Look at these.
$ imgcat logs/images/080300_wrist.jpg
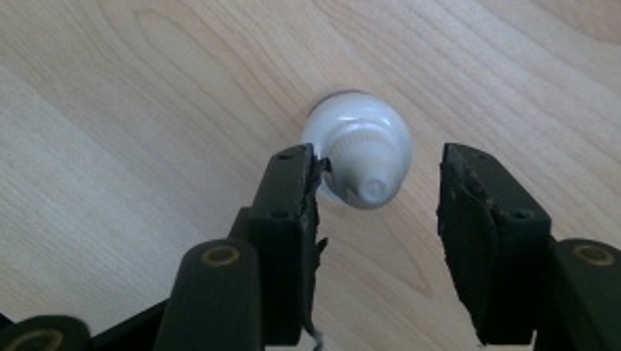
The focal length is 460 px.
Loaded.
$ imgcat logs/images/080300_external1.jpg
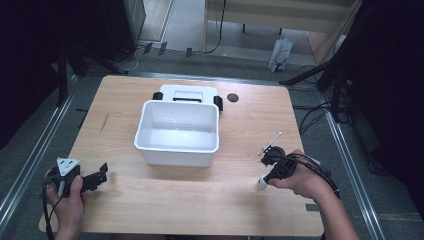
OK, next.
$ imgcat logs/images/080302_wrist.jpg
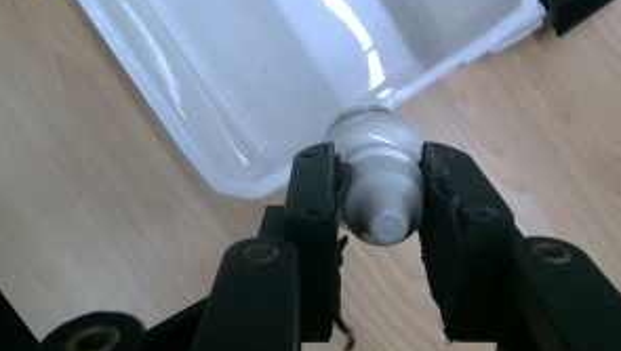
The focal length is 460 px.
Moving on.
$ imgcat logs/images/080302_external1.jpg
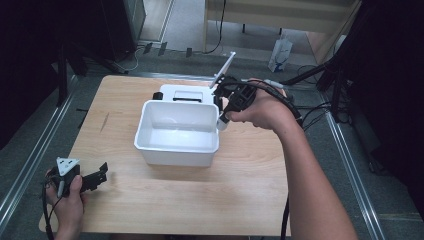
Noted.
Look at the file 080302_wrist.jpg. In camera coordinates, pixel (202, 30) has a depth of 0.319 m.
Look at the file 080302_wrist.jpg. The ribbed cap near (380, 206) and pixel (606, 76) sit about 0.324 m from each other.
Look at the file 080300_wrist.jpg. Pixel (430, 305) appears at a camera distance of 0.185 m.
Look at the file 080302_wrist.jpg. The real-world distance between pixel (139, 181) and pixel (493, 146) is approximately 0.255 m.
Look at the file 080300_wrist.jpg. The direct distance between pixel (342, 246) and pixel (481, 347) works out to 0.074 m.
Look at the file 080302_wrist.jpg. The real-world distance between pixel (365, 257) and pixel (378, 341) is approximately 0.064 m.
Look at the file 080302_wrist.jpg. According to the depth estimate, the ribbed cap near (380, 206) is 0.092 m from the camera.
